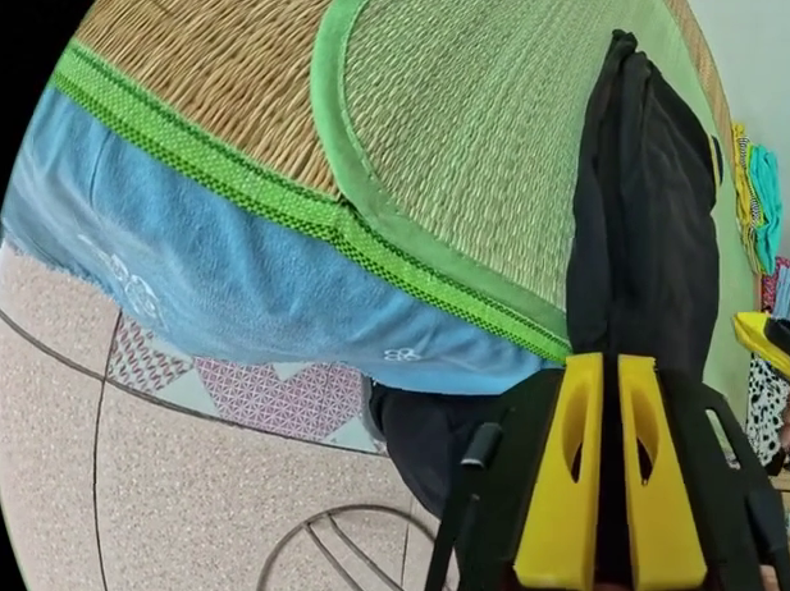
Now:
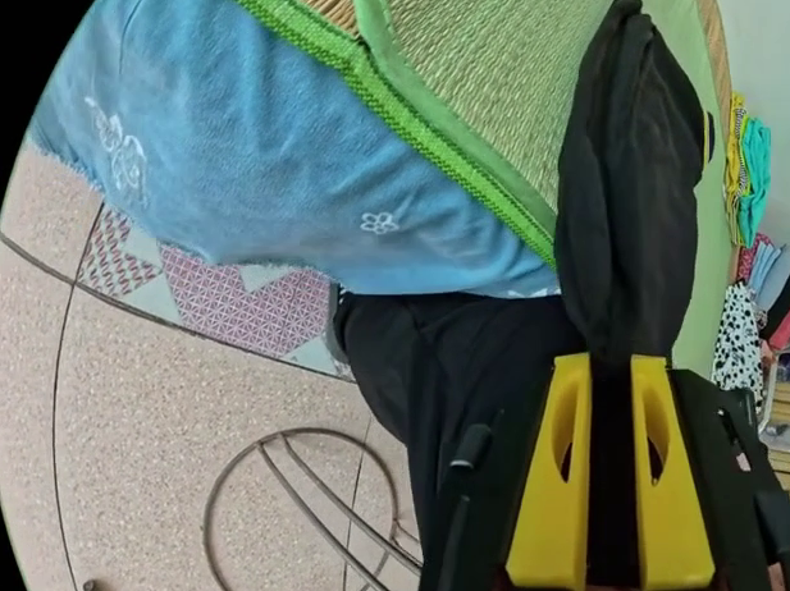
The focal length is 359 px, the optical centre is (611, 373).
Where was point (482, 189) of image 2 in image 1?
[497, 324]
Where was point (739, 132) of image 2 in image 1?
[745, 162]
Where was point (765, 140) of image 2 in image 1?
[771, 166]
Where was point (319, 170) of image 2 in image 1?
[333, 324]
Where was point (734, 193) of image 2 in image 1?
[748, 225]
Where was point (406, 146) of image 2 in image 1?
[415, 299]
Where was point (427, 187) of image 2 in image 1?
[443, 326]
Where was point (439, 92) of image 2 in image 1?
[438, 233]
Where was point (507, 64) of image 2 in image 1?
[504, 176]
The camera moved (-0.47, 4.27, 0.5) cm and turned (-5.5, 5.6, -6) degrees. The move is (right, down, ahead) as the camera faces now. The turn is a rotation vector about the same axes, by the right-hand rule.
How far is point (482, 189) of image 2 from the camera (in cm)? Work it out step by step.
Same point in image 1: (497, 324)
Lens distortion: too large to triangulate
Estimated depth ≈ 15.7 cm
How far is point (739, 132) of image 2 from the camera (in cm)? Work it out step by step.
Same point in image 1: (745, 162)
Lens distortion: too large to triangulate
Estimated depth ≈ 84.8 cm
